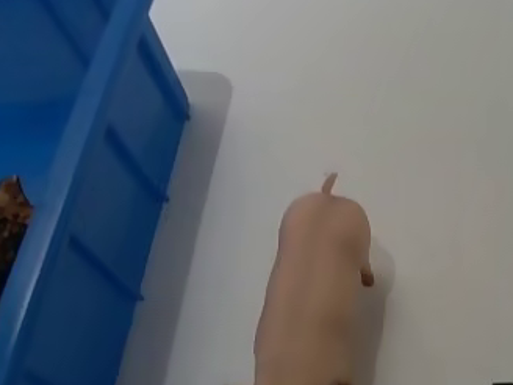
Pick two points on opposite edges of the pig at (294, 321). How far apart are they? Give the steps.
True span: about 3.3 cm
Opposite edges: (261, 310), (355, 344)
Apparent span = sqrt((355 - 261)^2 + (344 - 310)^2) = 100 px
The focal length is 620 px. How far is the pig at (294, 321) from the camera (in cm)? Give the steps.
Depth = focal length * true span / apparent span = 620 * 3.3 / 100 = 20.5 cm
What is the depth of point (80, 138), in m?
0.206
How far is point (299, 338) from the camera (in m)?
0.185
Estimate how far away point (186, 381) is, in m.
0.235
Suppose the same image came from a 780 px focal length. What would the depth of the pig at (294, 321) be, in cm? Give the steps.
Depth = focal length * true span / apparent span = 780 * 3.3 / 100 = 25.7 cm
